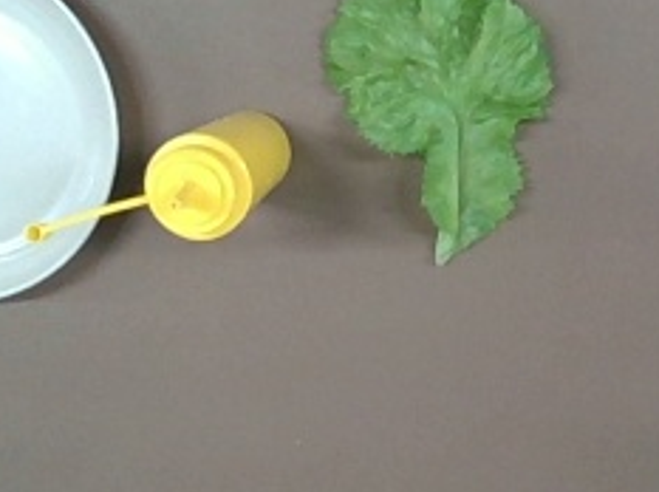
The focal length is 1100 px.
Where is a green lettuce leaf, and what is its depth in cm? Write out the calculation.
Position in the image: (436, 57)
Endpoints: (371, 141), (541, 39)
Span in pixels = √((541 - 371)² + (141 - 39)²) = 198 px
Physical span ≈ 10.7 cm
Distance = focal length × physical span / span in pixels = 1100 × 10.7 / 198 = 59.4 cm
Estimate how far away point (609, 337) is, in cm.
64.1
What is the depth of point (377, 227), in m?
0.631
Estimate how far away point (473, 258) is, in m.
0.634
